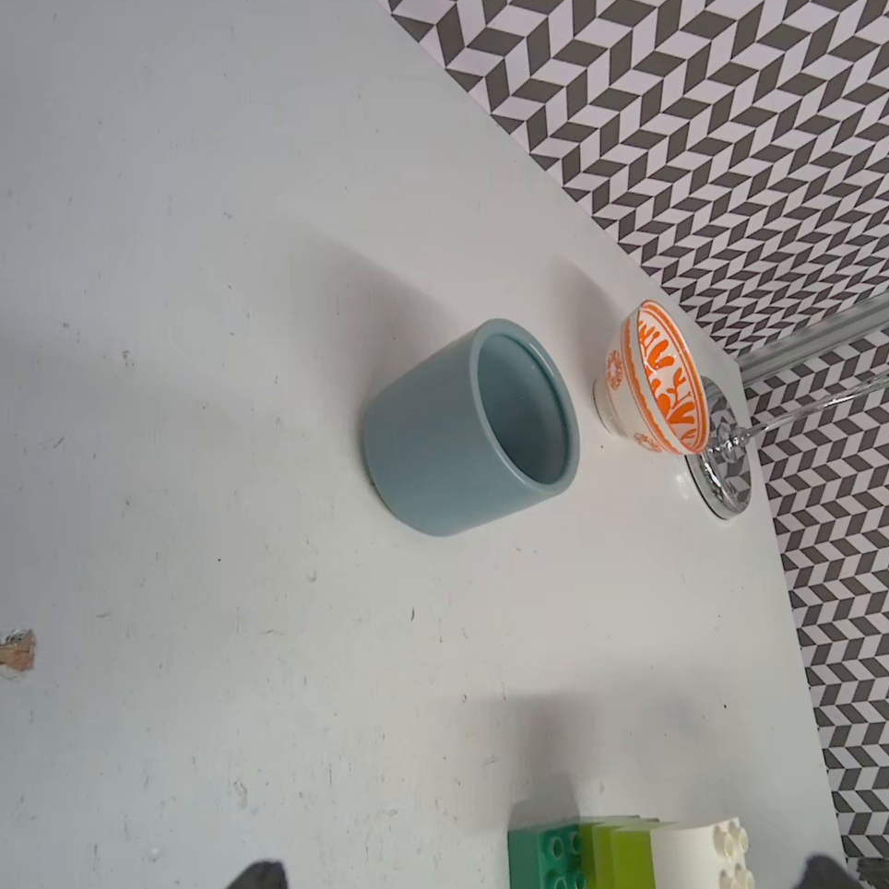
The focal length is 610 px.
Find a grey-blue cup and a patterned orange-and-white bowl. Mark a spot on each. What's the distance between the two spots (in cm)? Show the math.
Grey-blue cup: pixel (472, 432), depth ≈ 24.9 cm
Patterned orange-and-white bowl: pixel (645, 391), depth ≈ 43.8 cm
Gap across the image ≈ 12.3 cm
Depth gap = 43.8 - 24.9 = 18.9 cm
Straight-line distance = √(gap across the image² + depth gap²) = √(12.3² + 18.9²) = 22.5 cm
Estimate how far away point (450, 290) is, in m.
0.389
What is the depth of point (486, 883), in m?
0.286
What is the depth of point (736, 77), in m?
0.498
